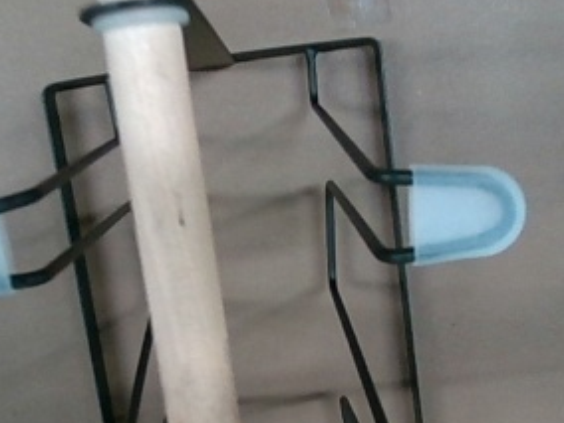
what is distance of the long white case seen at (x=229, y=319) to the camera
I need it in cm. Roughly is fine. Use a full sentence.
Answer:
I can't spot any long white case.
